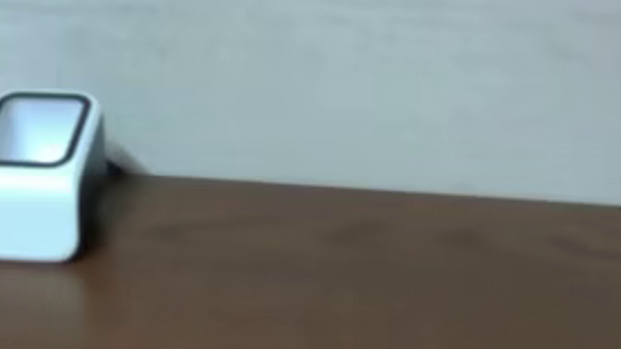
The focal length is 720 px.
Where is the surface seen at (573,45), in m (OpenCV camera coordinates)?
(0.197, -0.096, 0.576)

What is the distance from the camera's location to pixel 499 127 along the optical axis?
1.973ft

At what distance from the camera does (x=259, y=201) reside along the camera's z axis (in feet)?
1.95

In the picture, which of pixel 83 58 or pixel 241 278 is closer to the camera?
pixel 241 278

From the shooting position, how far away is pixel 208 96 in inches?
23.73

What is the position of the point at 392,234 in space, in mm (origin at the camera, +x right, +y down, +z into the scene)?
(62, 47, 555)

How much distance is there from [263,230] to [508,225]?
0.19 meters

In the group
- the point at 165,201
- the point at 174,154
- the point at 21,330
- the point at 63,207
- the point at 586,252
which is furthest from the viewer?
the point at 174,154

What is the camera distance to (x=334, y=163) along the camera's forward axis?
2.031 feet

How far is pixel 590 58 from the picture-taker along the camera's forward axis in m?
0.58

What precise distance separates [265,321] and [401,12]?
0.27m

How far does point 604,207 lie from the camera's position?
24.39 inches

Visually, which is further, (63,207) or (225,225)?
(225,225)

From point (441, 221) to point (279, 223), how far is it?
0.13 metres

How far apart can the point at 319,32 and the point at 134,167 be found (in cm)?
19.8

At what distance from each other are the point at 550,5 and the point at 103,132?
0.35m

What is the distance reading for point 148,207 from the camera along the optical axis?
1.881 feet

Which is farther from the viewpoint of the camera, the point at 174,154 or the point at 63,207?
the point at 174,154

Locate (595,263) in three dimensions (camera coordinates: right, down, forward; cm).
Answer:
(20.3, 6.5, 52.8)

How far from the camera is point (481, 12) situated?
22.44 inches

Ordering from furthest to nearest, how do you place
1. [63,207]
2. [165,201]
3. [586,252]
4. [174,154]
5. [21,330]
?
1. [174,154]
2. [165,201]
3. [586,252]
4. [63,207]
5. [21,330]

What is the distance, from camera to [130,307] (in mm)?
440

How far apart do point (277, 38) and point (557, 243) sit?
0.27m
